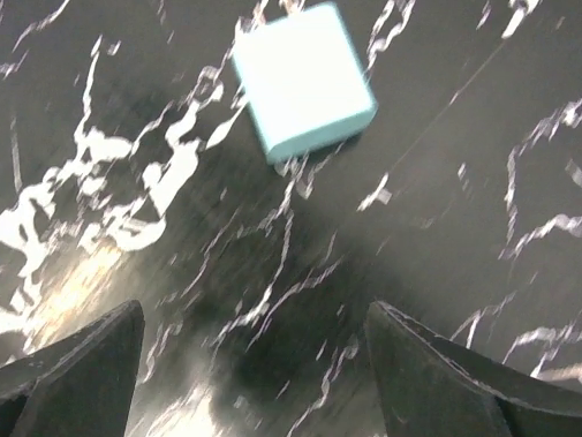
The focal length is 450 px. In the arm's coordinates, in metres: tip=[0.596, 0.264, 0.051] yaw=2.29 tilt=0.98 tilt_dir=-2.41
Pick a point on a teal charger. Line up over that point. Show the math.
Teal charger: pixel (296, 62)
Going straight down, the gripper lands at: (256, 308)
Gap right in the image ≈ 0.016 m
Gap up in the image ≈ 0.088 m
Image right, in the arm's axes = (cos(yaw), sin(yaw)) = (cos(2.29), sin(2.29)) = (-0.659, 0.752)
Image up, in the arm's axes = (-sin(yaw), cos(yaw)) = (-0.752, -0.659)
Move = gap right * image right + gap up * image up = 0.016 * (-0.659, 0.752) + 0.088 * (-0.752, -0.659) = (-0.077, -0.046) m
Target = tip + move = (0.596, 0.264) + (-0.077, -0.046) = (0.519, 0.218) m
Distance to move = sqrt((-0.077)^2 + (-0.046)^2) = 0.090 m
Already lined up (within 0.02 m)? 0.090 >= 0.02, so no
